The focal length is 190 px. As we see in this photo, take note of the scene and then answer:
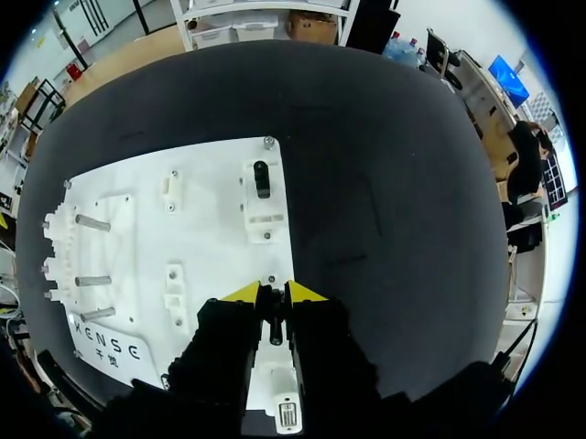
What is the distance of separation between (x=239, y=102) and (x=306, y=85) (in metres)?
0.082

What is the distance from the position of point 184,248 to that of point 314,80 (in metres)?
0.233

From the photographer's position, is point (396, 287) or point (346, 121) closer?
point (396, 287)

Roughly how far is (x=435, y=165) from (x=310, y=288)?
0.209 meters

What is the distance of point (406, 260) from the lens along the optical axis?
15.0 cm

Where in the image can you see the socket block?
(286, 412)

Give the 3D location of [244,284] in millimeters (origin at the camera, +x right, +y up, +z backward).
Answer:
(-28, -51, -132)

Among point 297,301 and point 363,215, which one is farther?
point 363,215

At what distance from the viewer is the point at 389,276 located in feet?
0.477

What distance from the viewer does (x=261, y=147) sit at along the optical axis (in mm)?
160

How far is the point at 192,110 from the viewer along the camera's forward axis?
174 millimetres

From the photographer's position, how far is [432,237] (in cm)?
15.7

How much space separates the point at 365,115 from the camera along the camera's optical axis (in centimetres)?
18.6

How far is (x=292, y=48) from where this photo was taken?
0.215 m

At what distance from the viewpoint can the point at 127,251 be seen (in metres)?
0.127

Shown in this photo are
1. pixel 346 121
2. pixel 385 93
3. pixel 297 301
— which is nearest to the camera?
pixel 297 301

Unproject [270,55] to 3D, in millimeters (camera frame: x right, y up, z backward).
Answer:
(-17, 227, -207)

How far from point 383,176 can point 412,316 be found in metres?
0.143
